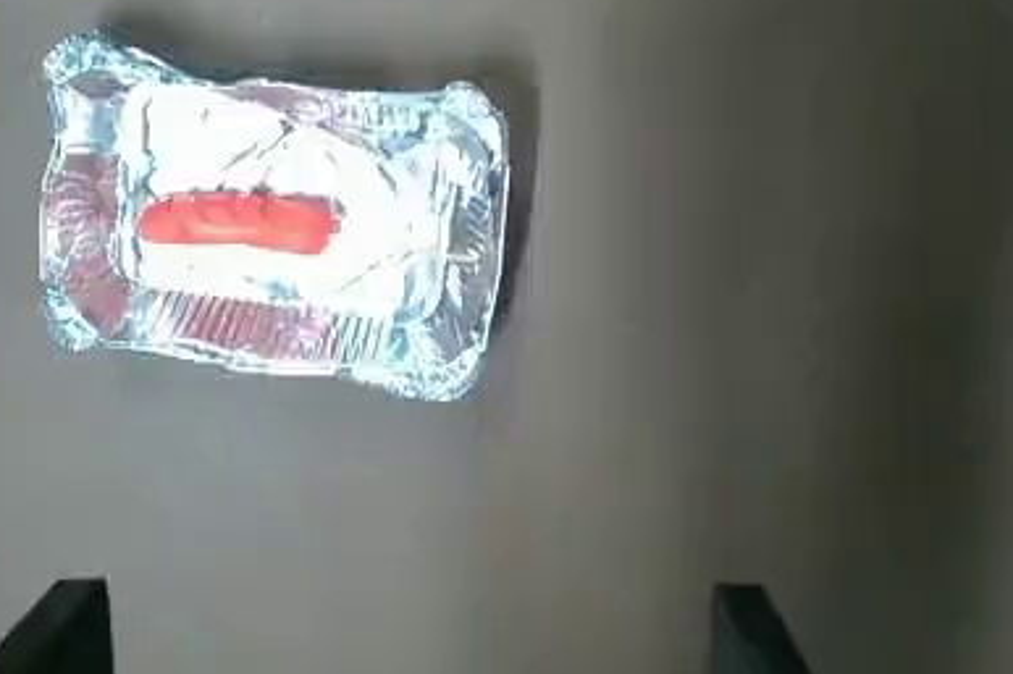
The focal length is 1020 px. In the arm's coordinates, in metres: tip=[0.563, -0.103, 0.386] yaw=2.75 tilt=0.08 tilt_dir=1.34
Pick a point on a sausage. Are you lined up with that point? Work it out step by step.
Sausage: at (234, 218)
Going straight down, the gripper lands at: (457, 218)
Offset right in the image ~ -0.113 m
Offset up in the image ~ 0.000 m
Image right, in the arm's axes = (cos(yaw), sin(yaw)) = (cos(2.75), sin(2.75)) = (-0.924, 0.382)
Image up, in the arm's axes = (-sin(yaw), cos(yaw)) = (-0.382, -0.924)
Move = offset right * image right + offset up * image up = -0.113 * (-0.924, 0.382) + 0.000 * (-0.382, -0.924) = (0.104, -0.043) m
New position = tip + move = (0.563, -0.103) + (0.104, -0.043) = (0.667, -0.146) m
Length of the move = sqrt(0.104**2 + (-0.043)**2) = 0.113 m
Lined up (within 0.02 m)? 0.113 >= 0.02, so no
